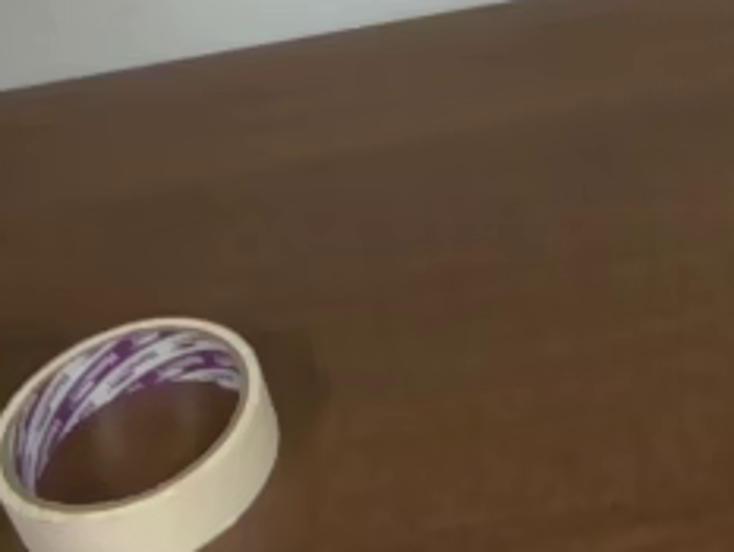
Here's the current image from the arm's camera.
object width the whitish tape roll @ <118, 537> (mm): 84
